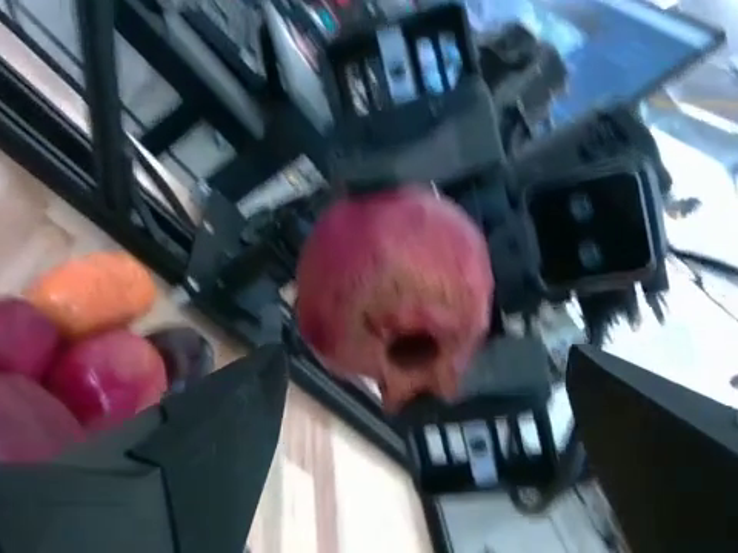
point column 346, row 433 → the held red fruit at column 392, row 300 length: 520 millimeters
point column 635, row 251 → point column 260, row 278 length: 363 millimeters
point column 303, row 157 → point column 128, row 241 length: 411 millimeters
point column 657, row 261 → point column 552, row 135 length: 99 millimeters
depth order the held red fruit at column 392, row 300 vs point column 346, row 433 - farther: point column 346, row 433
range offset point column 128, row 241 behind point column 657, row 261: 251 millimeters
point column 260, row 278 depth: 483 millimeters
